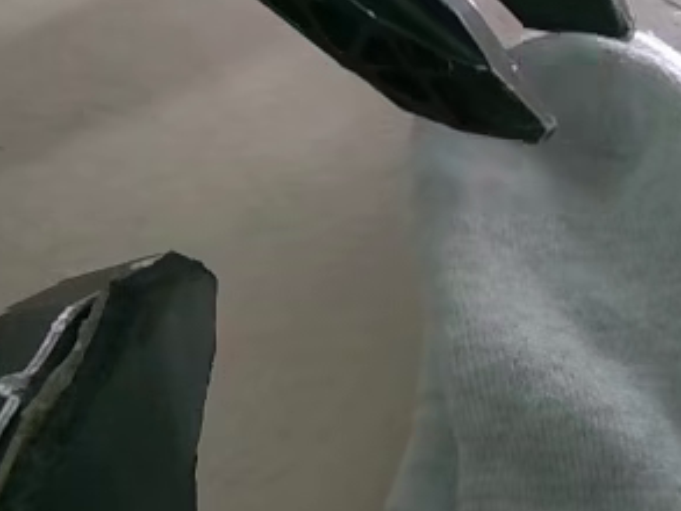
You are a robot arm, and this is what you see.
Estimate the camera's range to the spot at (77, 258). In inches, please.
~8.7 in
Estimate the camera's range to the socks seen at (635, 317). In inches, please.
~6.3 in
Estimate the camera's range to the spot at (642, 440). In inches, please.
~5.6 in
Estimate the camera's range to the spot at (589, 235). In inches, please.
~6.8 in
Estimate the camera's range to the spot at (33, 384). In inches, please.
~2.9 in
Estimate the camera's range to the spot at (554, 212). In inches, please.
~7.0 in
